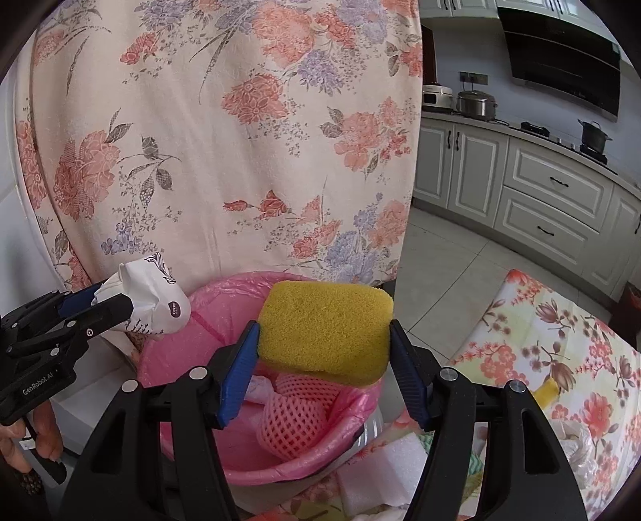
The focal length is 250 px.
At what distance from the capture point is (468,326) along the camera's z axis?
3.137 feet

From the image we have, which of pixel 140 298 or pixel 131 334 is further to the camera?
pixel 131 334

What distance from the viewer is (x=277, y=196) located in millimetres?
339

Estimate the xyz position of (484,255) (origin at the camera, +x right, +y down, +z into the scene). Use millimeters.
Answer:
(1026, -60, 1315)

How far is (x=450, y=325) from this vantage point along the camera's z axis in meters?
0.978

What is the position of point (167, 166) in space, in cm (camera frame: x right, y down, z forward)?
(-18.7, -11.9, 23.9)

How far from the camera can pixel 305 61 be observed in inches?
10.40

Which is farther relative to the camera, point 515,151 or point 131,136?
point 515,151

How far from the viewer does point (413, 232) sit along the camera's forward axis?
1.596 metres

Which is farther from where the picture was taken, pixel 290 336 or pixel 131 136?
pixel 131 136

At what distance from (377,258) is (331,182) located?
0.245m

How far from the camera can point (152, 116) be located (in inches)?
7.71

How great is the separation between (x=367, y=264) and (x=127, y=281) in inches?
19.24

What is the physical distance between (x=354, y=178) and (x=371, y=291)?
13.79 inches

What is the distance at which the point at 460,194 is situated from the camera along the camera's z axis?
146.7 centimetres

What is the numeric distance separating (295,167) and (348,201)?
5.69 inches

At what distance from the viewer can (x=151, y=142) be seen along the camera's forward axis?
0.693 ft

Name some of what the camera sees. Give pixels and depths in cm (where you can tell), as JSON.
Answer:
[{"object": "floral cloth", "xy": [561, 360]}, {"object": "yellow sponge", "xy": [324, 325], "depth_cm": 11.3}, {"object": "bin", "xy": [176, 360], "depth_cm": 24.6}, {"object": "yellow scrap", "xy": [547, 391]}]
